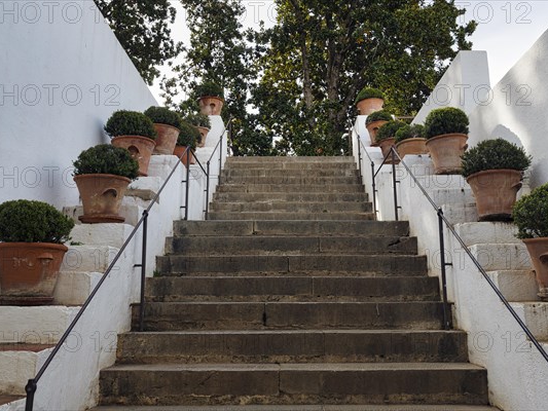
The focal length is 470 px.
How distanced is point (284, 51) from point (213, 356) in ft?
40.0

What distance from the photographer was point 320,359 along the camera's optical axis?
134 inches

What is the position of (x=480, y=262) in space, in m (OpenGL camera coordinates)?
(1.46, -0.40, -3.28)

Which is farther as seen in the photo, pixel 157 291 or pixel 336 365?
pixel 157 291

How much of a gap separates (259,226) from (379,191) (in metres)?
1.78

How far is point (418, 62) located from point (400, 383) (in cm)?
1133

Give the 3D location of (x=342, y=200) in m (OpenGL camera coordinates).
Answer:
(0.96, 0.06, -6.54)

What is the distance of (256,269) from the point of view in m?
4.40

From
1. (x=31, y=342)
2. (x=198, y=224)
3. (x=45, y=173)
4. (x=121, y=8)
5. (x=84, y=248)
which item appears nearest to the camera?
(x=31, y=342)

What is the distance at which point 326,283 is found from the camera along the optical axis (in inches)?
161

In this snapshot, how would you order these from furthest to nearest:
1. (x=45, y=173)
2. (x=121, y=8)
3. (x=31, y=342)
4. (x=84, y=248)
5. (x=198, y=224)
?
(x=121, y=8) > (x=198, y=224) > (x=45, y=173) > (x=84, y=248) > (x=31, y=342)

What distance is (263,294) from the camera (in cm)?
405

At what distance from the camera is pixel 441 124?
5.37 m

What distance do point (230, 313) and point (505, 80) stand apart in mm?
3988

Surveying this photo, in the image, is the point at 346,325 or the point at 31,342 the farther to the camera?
the point at 346,325

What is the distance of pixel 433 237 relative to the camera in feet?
13.6

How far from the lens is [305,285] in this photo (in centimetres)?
408

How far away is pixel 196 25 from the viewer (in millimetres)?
14392

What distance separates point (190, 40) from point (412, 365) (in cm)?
1305

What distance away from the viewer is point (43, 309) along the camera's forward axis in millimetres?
2858

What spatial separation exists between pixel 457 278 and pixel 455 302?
0.20 metres

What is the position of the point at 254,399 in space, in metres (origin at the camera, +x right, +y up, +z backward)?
(-0.13, -1.26, -3.06)

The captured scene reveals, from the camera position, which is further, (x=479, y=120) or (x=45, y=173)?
(x=479, y=120)
